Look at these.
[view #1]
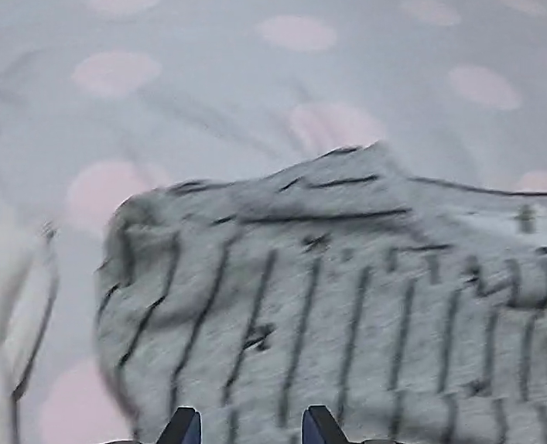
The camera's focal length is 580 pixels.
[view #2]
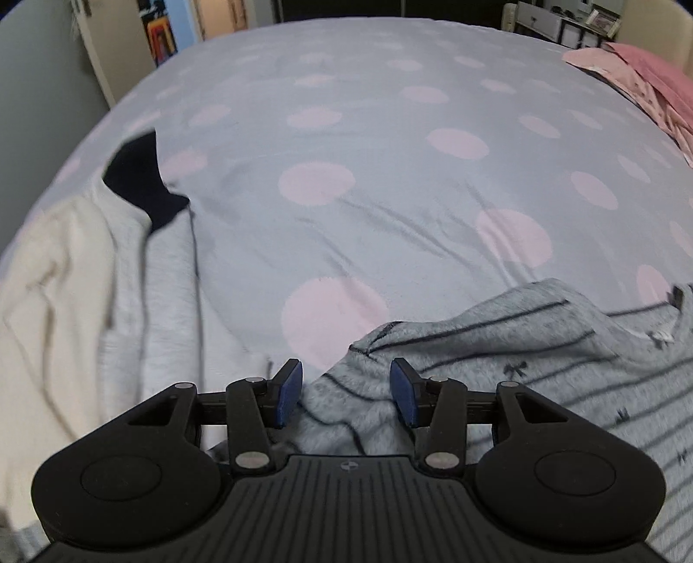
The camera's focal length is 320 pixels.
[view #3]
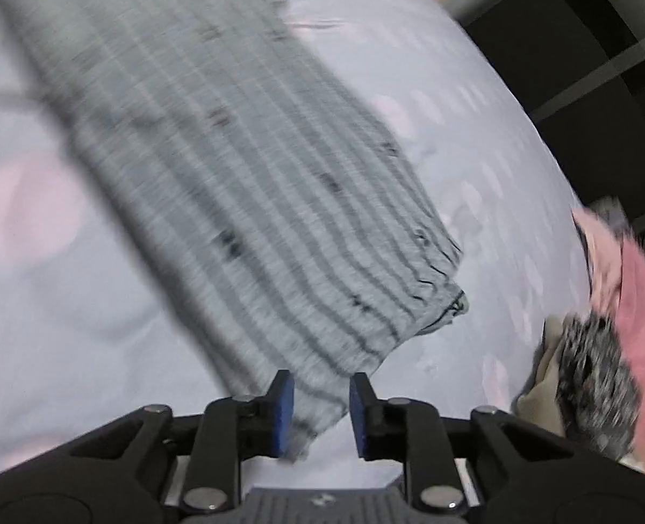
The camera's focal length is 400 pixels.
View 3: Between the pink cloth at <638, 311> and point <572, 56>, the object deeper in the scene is point <572, 56>.
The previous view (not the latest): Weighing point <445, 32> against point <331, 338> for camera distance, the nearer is point <331, 338>.
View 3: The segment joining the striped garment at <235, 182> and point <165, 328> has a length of 11.4 centimetres.
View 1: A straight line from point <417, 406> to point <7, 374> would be 19.8 centimetres long.
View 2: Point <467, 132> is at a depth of 32.5 centimetres.
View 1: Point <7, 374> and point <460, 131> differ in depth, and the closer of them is point <7, 374>.
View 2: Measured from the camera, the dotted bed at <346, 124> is 33.3 centimetres away.
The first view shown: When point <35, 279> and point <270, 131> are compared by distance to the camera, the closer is point <35, 279>.
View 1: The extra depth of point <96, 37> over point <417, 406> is 22.3 centimetres.
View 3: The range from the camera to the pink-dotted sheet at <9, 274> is 16.2 centimetres.
